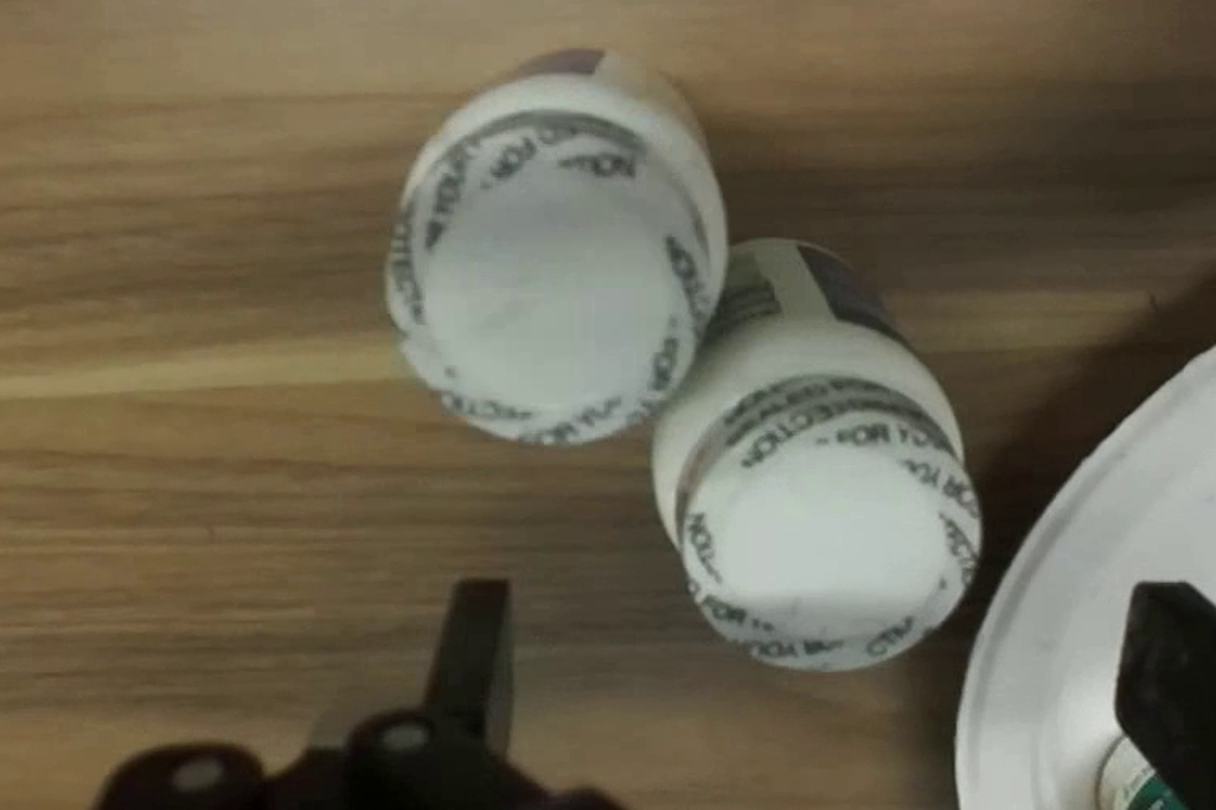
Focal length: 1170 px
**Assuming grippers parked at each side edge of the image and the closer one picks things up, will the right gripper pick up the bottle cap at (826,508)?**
yes

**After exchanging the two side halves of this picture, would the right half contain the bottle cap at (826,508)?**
no

